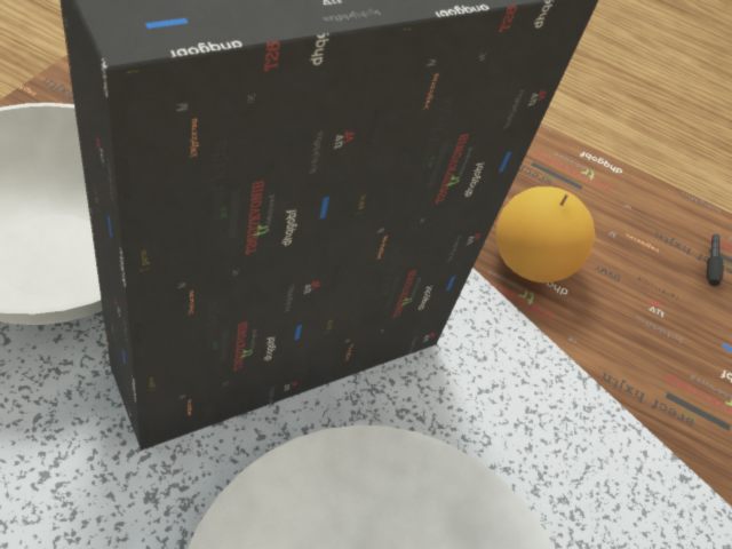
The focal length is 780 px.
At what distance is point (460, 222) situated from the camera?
412 millimetres

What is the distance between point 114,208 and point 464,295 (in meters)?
0.317

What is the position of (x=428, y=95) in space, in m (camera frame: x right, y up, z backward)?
(0.026, 0.073, -0.318)

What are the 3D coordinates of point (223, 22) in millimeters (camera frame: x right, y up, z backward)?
(-48, 85, -261)

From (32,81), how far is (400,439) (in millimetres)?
409

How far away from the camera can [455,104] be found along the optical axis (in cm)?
33.2

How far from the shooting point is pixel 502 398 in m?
0.512

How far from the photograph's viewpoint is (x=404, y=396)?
49.9 cm

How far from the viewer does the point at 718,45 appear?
6.765 feet

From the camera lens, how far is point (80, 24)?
25.3 centimetres

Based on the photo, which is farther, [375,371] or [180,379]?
[375,371]

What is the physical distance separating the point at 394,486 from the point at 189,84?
278 millimetres

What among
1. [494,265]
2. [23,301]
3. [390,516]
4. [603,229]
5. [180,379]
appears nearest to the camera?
[180,379]

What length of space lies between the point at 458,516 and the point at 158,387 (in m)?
0.184

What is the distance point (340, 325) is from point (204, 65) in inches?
8.40

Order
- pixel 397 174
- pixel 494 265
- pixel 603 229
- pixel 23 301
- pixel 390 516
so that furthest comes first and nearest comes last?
pixel 603 229
pixel 494 265
pixel 23 301
pixel 390 516
pixel 397 174

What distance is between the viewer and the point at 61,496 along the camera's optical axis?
421 mm

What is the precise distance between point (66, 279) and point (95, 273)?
18 mm

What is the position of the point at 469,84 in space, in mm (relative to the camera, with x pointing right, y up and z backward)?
(43, 80, -325)

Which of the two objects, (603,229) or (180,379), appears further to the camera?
(603,229)

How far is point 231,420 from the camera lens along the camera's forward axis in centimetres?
46.6

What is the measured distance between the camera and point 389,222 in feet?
1.245
